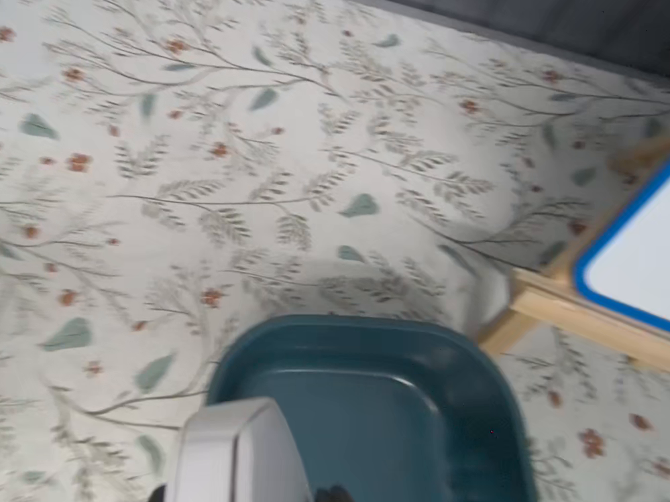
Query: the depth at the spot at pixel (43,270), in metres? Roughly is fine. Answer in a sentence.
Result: In camera coordinates, the spot at pixel (43,270) has a depth of 0.28 metres.
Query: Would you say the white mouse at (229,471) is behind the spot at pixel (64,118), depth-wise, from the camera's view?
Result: Nope
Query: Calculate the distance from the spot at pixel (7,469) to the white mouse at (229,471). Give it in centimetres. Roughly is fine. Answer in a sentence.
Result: A straight line from the spot at pixel (7,469) to the white mouse at (229,471) would be 26 centimetres long.
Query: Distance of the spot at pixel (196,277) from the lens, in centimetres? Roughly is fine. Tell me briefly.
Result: The spot at pixel (196,277) sits 30 centimetres from the camera.
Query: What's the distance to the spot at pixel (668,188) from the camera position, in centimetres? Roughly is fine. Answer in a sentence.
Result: The range from the camera to the spot at pixel (668,188) is 22 centimetres.
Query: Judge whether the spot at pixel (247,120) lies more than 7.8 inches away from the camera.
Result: Yep
